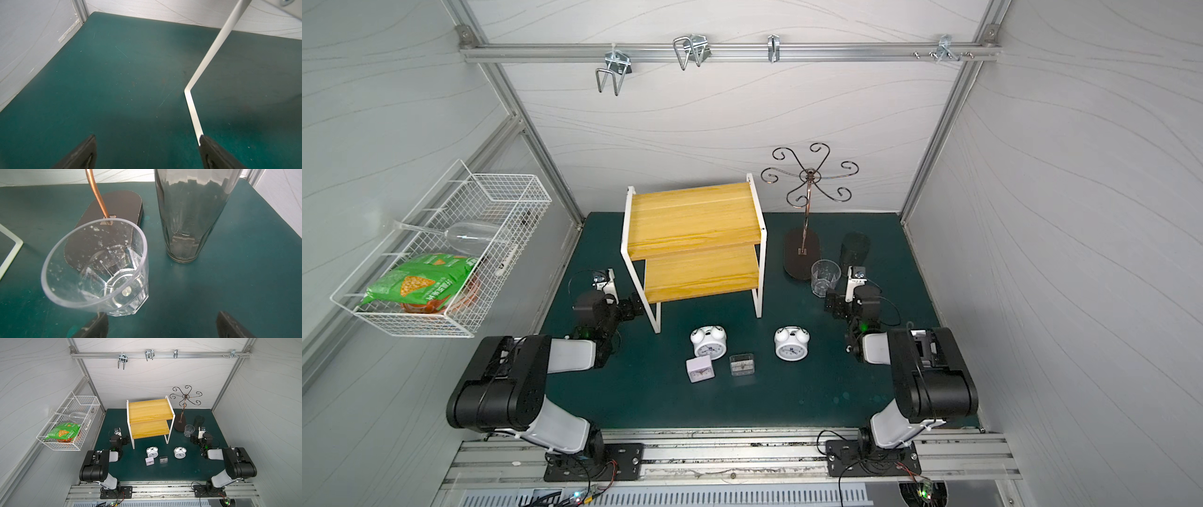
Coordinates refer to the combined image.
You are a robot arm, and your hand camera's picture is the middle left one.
Distance from the claw tips to the stand at (116, 205) is estimated at 249 millimeters.
